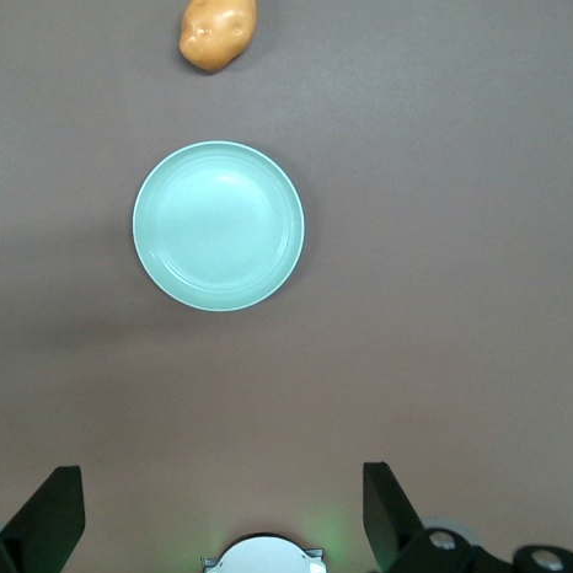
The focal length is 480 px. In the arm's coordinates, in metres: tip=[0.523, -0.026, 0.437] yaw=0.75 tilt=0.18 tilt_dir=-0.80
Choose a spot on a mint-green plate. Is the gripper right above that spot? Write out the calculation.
Mint-green plate: pixel (218, 226)
Where the gripper would land: (248, 232)
Gap right in the image ≈ -0.035 m
Gap up in the image ≈ 0.008 m
Image right, in the arm's axes = (cos(yaw), sin(yaw)) = (cos(0.75), sin(0.75)) = (0.732, 0.682)
Image up, in the arm's axes = (-sin(yaw), cos(yaw)) = (-0.682, 0.732)
Move = gap right × image right + gap up × image up = -0.035 × (0.732, 0.682) + 0.008 × (-0.682, 0.732) = (-0.031, -0.018) m
New position = tip + move = (0.523, -0.026) + (-0.031, -0.018) = (0.492, -0.044) m
Length of the move = √((-0.031)² + (-0.018)²) = 0.036 m
Lined up (within 0.02 m)? 0.036 ≥ 0.02, so no
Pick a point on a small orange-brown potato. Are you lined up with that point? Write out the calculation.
Small orange-brown potato: pixel (217, 33)
Where the gripper would land: (248, 232)
Gap right in the image ≈ -0.024 m
Gap up in the image ≈ 0.206 m
Image right, in the arm's axes = (cos(yaw), sin(yaw)) = (cos(0.75), sin(0.75)) = (0.732, 0.682)
Image up, in the arm's axes = (-sin(yaw), cos(yaw)) = (-0.682, 0.732)
Move = gap right × image right + gap up × image up = -0.024 × (0.732, 0.682) + 0.206 × (-0.682, 0.732) = (-0.158, 0.134) m
New position = tip + move = (0.523, -0.026) + (-0.158, 0.134) = (0.365, 0.108) m
Length of the move = √((-0.158)² + 0.134²) = 0.207 m
Lined up (within 0.02 m)? 0.207 ≥ 0.02, so no
